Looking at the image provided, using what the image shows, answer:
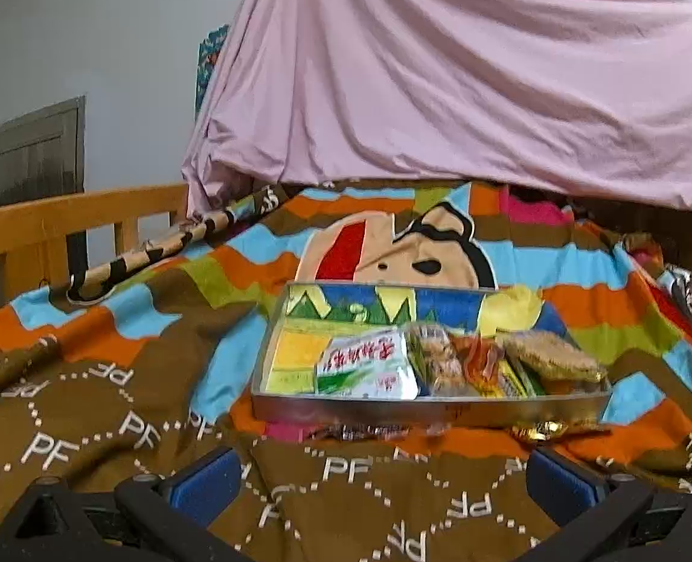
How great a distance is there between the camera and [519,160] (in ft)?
2.565

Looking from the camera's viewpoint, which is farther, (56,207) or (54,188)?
(54,188)

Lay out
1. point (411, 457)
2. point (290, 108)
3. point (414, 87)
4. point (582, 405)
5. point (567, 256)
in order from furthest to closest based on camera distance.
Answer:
point (290, 108) > point (414, 87) > point (567, 256) > point (582, 405) > point (411, 457)

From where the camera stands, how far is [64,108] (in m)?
1.306

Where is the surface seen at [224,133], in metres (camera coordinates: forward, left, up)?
(0.918, 0.266, 0.326)

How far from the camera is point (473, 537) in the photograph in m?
0.241

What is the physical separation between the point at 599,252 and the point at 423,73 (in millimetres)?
525

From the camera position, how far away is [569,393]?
0.403m

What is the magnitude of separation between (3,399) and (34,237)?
33.0 centimetres

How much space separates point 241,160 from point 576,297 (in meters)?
0.691

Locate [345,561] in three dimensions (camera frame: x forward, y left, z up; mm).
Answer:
(197, 3, -142)

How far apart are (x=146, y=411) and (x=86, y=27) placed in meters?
1.611

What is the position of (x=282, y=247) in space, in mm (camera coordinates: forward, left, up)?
(684, 97, 52)

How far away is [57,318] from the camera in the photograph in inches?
17.08

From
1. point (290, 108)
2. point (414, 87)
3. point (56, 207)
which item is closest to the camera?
point (56, 207)

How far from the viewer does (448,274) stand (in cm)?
65.0

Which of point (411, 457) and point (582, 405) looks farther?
point (582, 405)

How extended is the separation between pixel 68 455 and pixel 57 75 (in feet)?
5.460

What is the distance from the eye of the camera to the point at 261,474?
0.278 m

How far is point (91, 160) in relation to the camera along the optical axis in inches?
52.25

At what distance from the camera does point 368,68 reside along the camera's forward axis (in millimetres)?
946

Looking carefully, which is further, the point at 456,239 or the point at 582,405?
the point at 456,239

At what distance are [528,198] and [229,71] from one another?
72.7cm
